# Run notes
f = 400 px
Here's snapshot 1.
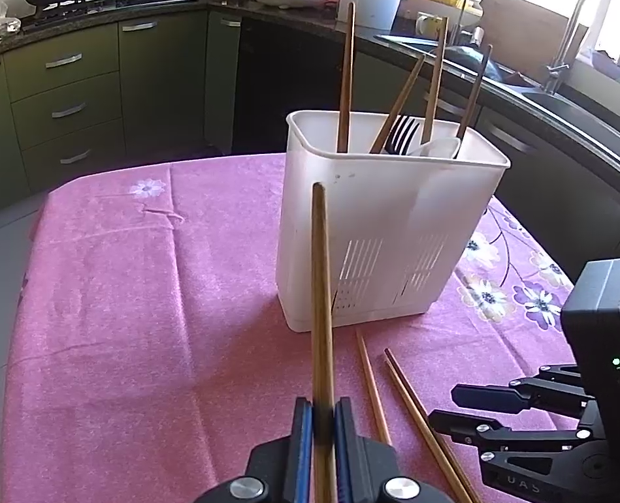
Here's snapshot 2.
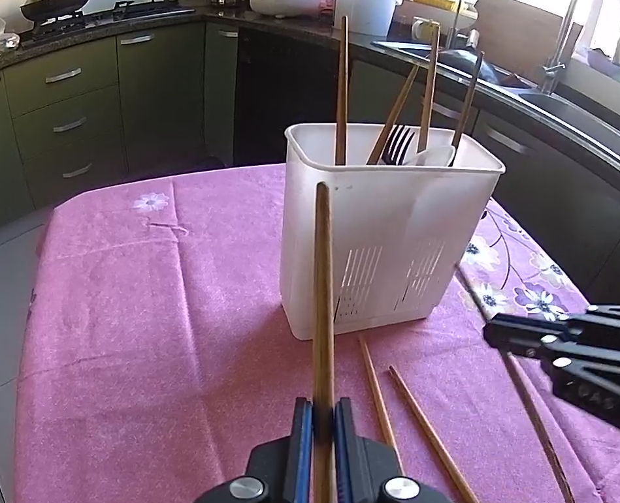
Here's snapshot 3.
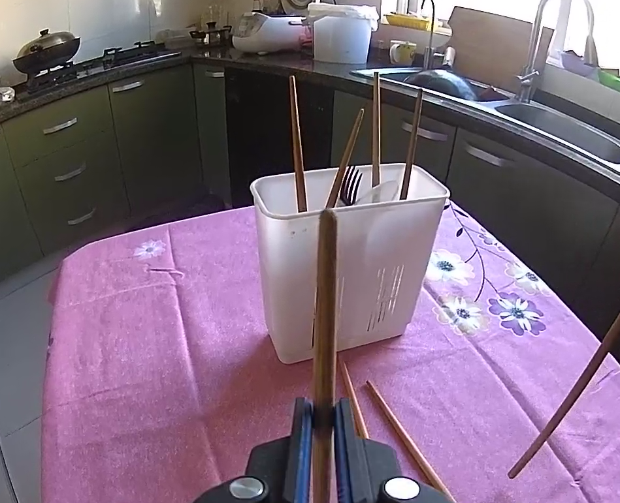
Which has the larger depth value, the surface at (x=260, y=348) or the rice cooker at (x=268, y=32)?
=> The rice cooker at (x=268, y=32)
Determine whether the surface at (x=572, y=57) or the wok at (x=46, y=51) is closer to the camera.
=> The surface at (x=572, y=57)
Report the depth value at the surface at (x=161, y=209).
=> ~190.8 cm
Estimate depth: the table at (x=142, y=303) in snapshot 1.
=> ~31.2 cm
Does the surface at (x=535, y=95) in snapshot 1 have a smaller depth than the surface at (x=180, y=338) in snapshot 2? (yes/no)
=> No
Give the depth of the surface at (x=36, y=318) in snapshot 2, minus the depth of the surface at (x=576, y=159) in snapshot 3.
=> -36.4 cm
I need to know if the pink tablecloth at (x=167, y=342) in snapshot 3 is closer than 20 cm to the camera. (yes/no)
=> No
